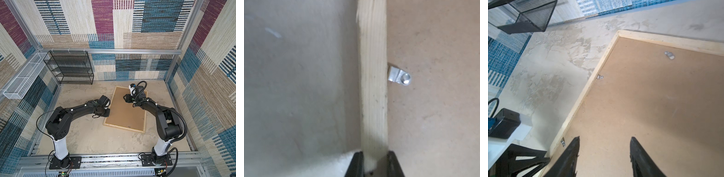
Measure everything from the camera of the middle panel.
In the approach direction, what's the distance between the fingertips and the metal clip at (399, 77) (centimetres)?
About 2.6 cm along the axis.
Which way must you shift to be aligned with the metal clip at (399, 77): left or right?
I'm going with right.
